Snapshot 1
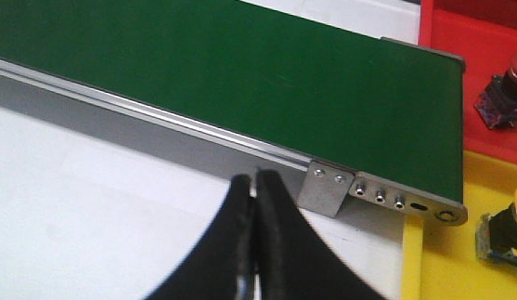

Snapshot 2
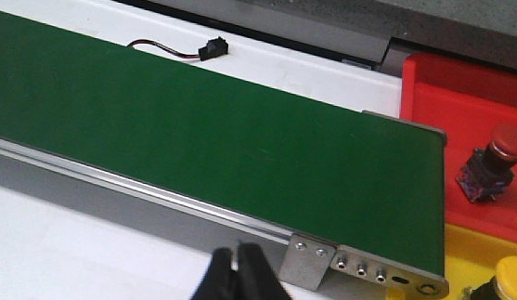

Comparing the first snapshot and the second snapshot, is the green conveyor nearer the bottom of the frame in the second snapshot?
yes
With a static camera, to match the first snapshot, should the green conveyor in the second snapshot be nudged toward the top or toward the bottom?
toward the top
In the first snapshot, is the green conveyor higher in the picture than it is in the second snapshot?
yes
